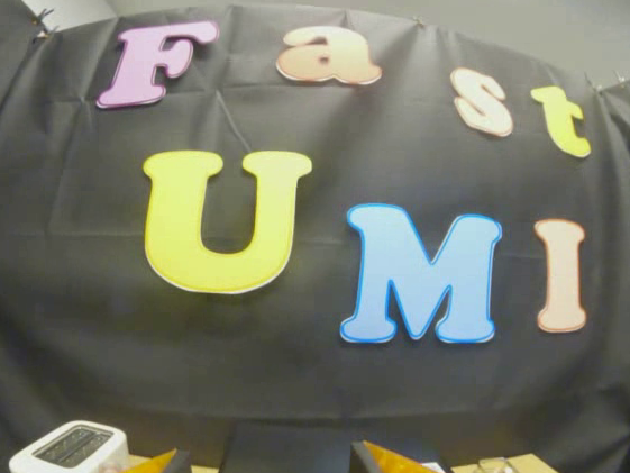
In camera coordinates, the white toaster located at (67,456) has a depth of 34.2 cm.
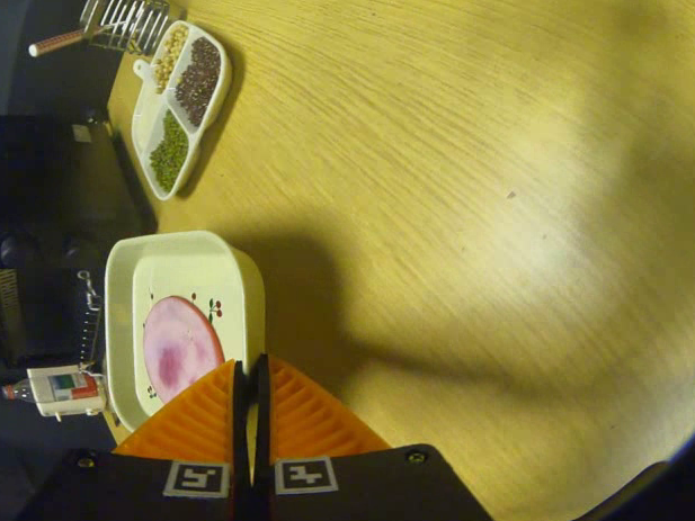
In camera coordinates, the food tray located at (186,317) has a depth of 17.9 cm.
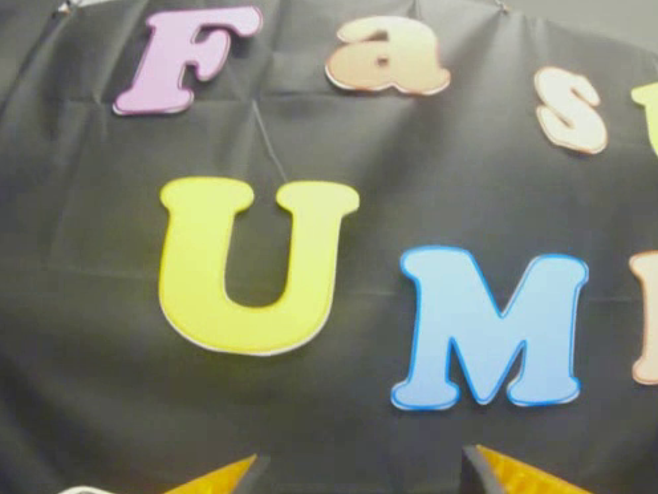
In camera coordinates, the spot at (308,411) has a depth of 65.2 cm.
